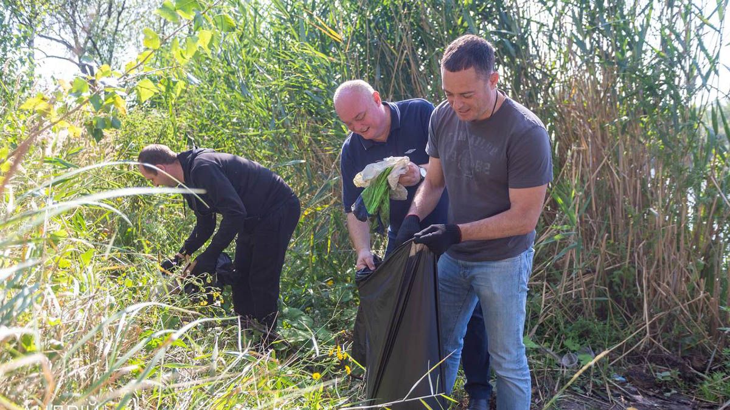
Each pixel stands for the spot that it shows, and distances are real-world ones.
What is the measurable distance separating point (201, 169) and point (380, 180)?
1.32m

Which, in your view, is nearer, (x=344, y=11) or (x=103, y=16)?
(x=344, y=11)

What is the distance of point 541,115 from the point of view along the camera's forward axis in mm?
4191

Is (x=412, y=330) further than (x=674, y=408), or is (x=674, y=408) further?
(x=674, y=408)

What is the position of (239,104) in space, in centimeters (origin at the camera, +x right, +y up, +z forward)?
(-99, 79, 517)

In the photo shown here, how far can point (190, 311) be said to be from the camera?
2389 mm

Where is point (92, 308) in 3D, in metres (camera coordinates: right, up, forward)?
(-0.88, -0.34, 2.12)

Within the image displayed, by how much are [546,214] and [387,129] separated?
1570 millimetres

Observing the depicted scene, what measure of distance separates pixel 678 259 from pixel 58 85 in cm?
344

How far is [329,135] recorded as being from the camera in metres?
4.74

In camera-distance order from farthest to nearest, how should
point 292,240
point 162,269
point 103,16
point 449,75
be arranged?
point 103,16 > point 292,240 > point 162,269 > point 449,75

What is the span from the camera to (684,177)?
12.6ft

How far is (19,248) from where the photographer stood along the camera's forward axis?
7.20 ft

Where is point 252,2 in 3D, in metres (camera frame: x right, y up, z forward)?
(-0.82, 1.49, 4.80)

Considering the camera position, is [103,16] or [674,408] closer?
[674,408]

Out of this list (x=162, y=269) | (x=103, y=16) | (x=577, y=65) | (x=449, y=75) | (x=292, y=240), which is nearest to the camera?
(x=449, y=75)

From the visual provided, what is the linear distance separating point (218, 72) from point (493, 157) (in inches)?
133

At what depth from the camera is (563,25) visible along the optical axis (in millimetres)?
4086

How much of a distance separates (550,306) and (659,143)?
3.88 feet

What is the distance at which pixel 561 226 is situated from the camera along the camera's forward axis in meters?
3.89

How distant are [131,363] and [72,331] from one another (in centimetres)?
32

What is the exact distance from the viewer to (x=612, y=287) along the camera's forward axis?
4137 millimetres

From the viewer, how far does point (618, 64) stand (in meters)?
3.88
